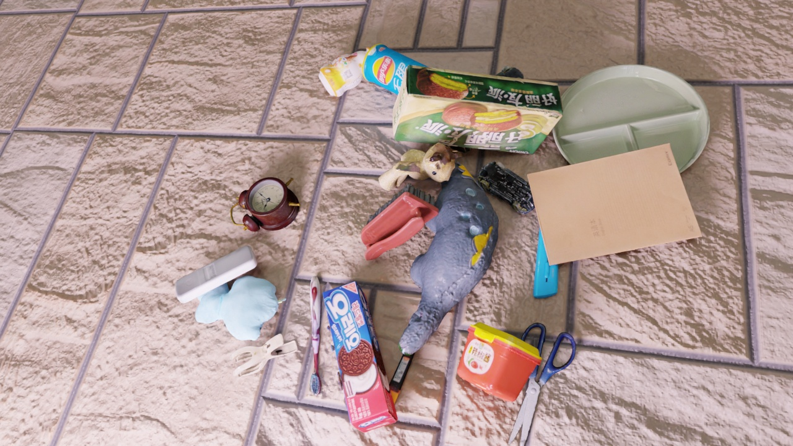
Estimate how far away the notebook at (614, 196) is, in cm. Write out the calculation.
Opposite edges: (538, 222), (686, 190)
Real size across the line of sight ~ 22.2 cm
Size in the image = sqrt((686 - 538)**2 + (222 - 190)**2) = 151 px
Focal length ~ 570 px
Depth = focal length * real size / size in the image = 570 * 22.2 / 151 = 83.8 cm
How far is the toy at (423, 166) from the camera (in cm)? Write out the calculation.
Opposite edges: (379, 176), (458, 156)
Real size across the line of sight ~ 12.9 cm
Size in the image = sqrt((458 - 379)**2 + (176 - 156)**2) = 81 px
Depth = focal length * real size / size in the image = 570 * 12.9 / 81 = 90.8 cm
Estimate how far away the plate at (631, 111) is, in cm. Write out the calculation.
Opposite edges: (557, 122), (709, 133)
Real size across the line of sight ~ 24.1 cm
Size in the image = sqrt((709 - 557)**2 + (133 - 122)**2) = 152 px
Depth = focal length * real size / size in the image = 570 * 24.1 / 152 = 90.4 cm
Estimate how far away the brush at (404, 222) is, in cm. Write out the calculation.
Opposite edges: (364, 256), (433, 198)
Real size across the line of sight ~ 13.7 cm
Size in the image = sqrt((433 - 364)**2 + (256 - 198)**2) = 90 px
Depth = focal length * real size / size in the image = 570 * 13.7 / 90 = 86.8 cm
